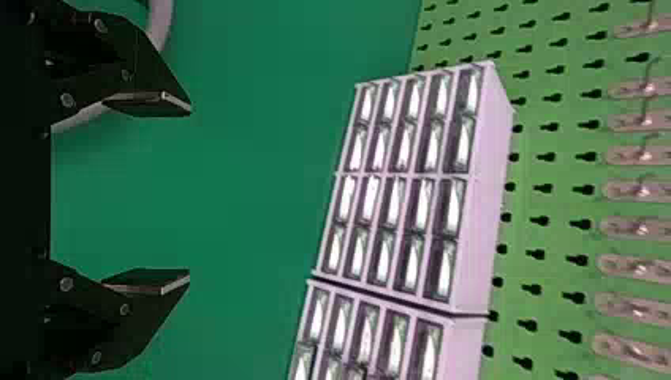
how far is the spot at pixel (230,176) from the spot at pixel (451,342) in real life 32.7 cm
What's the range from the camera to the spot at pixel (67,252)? 29.1 cm
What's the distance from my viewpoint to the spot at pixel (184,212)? 37.0 cm
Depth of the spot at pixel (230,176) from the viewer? 41.2 cm
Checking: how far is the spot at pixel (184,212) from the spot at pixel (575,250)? 50.3 cm
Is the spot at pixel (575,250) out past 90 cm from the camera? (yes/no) No
